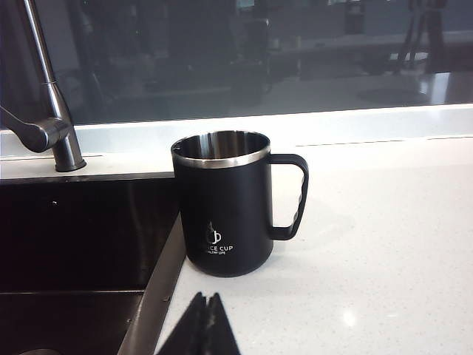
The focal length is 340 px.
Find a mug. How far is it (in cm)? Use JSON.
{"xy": [222, 168], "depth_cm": 24.6}
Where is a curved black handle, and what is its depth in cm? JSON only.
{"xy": [279, 233], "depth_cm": 29.9}
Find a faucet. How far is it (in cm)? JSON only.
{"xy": [53, 132], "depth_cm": 51.1}
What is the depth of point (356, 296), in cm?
26.0
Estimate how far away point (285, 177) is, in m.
0.483
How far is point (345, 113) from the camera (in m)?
0.583
